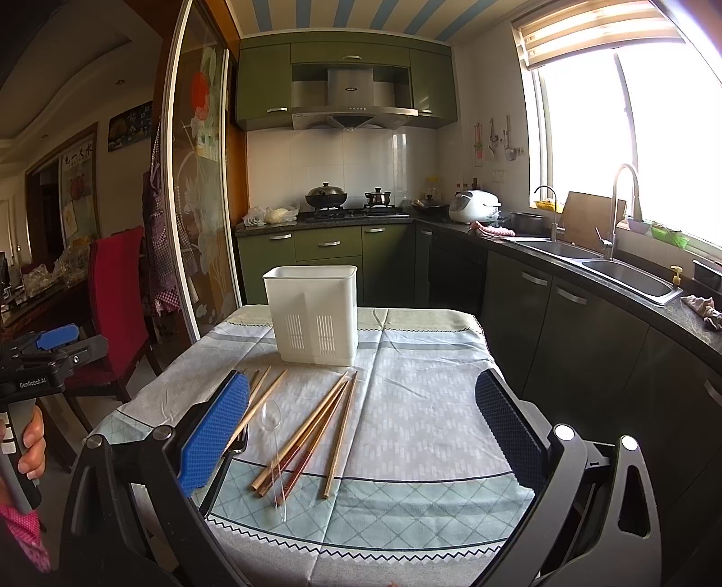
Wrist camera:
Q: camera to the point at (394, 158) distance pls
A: 2.255 meters
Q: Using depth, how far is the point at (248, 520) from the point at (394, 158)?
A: 2.568 meters
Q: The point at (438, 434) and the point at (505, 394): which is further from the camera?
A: the point at (438, 434)
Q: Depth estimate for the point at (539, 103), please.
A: 1.162 meters
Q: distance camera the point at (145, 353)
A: 1.100 meters
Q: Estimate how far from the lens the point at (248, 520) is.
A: 0.196 meters
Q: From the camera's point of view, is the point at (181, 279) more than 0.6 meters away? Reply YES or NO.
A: YES
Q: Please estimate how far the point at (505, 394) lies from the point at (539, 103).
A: 2.005 meters
